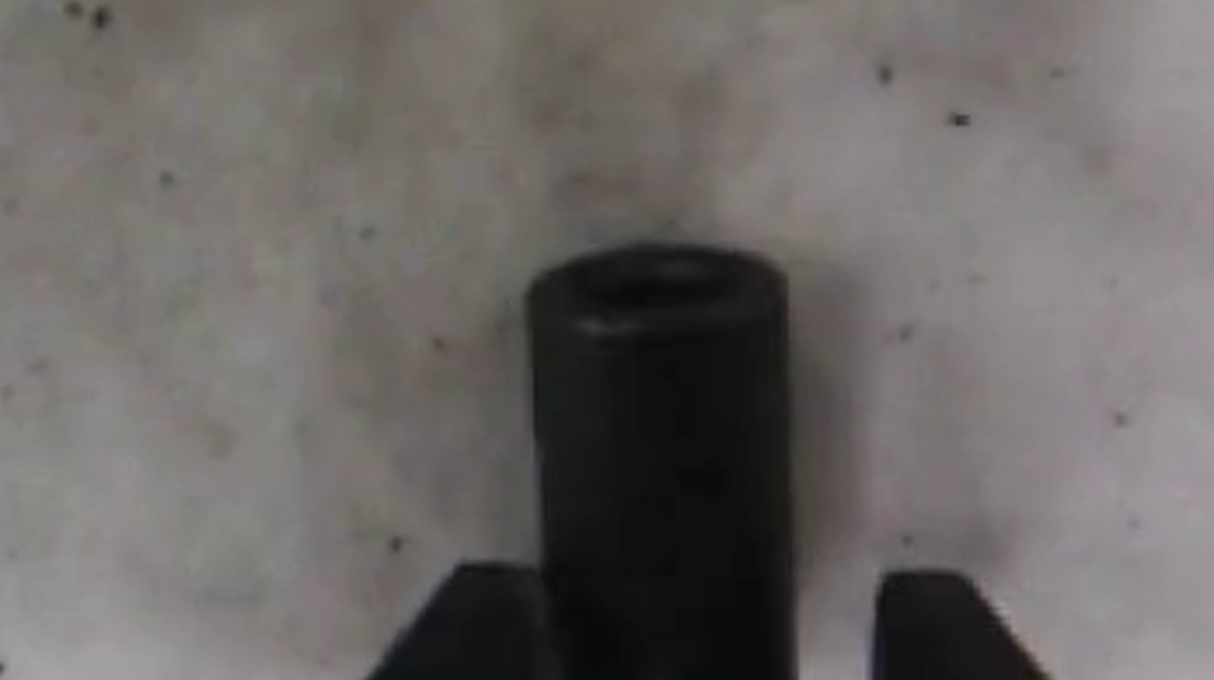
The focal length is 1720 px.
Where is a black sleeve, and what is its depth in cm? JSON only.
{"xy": [668, 521], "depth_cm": 11.2}
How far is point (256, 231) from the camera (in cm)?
11.8
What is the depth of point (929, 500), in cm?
13.1
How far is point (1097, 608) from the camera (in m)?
0.135
